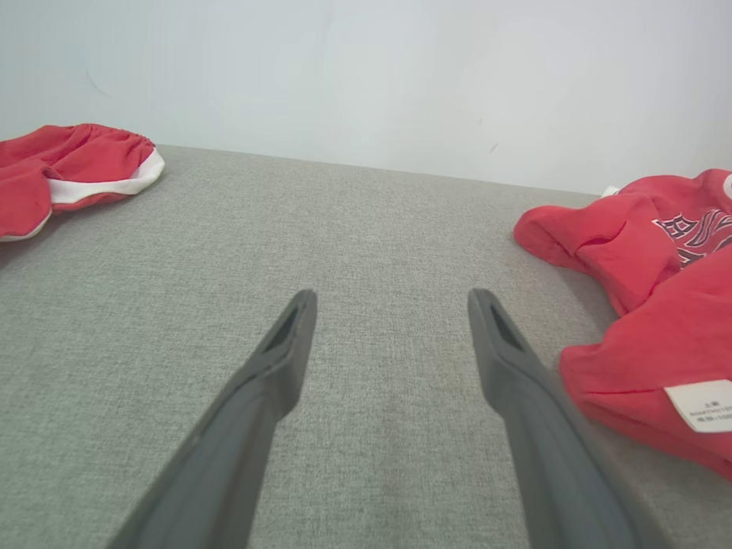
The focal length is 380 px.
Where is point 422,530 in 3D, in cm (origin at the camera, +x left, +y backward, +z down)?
(-2.3, -14.2, 10.3)

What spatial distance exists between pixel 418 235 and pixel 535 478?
245 millimetres

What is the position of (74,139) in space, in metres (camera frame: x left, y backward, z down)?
(0.242, -0.319, -0.113)

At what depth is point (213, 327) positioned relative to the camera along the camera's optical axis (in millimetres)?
205

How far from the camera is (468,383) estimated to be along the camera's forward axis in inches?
7.54

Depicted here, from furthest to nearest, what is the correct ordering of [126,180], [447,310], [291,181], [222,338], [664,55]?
1. [664,55]
2. [291,181]
3. [126,180]
4. [447,310]
5. [222,338]

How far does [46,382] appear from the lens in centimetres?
17.4

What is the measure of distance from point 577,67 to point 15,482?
699mm

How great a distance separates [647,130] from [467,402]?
2.069ft

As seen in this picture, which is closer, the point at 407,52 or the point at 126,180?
the point at 126,180

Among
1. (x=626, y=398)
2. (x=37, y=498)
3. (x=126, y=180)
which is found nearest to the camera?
(x=37, y=498)

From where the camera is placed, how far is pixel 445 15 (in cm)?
49.4

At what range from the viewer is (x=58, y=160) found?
0.313 meters

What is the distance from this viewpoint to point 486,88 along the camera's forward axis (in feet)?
1.778

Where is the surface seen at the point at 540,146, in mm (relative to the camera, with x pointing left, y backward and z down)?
(-279, -587, -206)

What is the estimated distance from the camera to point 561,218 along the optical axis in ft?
0.844

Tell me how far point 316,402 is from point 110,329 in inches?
4.60

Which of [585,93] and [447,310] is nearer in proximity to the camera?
[447,310]

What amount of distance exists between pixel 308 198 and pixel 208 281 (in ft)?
0.420

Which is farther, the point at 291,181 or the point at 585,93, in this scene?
the point at 585,93

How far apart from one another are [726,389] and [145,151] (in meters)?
0.418

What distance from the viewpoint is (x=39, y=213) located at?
0.811 ft

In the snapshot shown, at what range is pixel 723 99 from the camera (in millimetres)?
542
